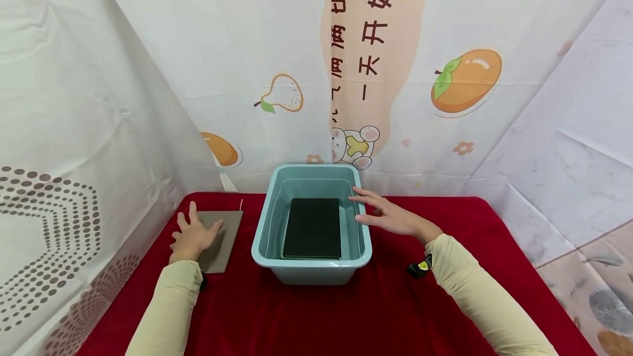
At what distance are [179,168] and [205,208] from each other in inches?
6.14

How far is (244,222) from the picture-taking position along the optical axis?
26.65 inches

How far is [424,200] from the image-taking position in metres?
0.767

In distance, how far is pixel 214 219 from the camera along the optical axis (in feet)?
2.201

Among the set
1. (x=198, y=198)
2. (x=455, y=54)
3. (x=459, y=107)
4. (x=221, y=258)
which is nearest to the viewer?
(x=455, y=54)

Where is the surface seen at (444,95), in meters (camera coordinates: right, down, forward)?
(0.283, -0.208, 0.519)

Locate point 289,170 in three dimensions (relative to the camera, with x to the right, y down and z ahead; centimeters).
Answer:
(-8.5, -2.5, 63.8)

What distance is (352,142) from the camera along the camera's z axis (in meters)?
0.622

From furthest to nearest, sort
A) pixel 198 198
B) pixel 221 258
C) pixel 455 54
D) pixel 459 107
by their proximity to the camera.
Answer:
pixel 198 198
pixel 221 258
pixel 459 107
pixel 455 54

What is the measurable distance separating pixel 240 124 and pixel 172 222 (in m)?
0.387

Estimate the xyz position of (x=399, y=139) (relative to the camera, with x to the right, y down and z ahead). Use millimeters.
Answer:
(211, -113, 604)

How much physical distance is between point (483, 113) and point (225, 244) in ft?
2.445

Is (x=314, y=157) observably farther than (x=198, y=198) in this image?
No

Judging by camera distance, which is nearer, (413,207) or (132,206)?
(132,206)

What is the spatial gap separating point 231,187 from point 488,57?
0.762 m

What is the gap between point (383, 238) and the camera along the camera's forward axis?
62.8 cm

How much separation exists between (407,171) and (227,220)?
558 millimetres

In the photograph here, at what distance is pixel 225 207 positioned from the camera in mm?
718

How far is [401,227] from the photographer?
0.442m

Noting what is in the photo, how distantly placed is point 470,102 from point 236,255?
0.703 meters

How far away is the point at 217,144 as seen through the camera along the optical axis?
0.616 m

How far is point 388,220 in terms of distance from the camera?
0.455 m

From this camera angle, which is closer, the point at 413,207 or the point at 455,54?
the point at 455,54
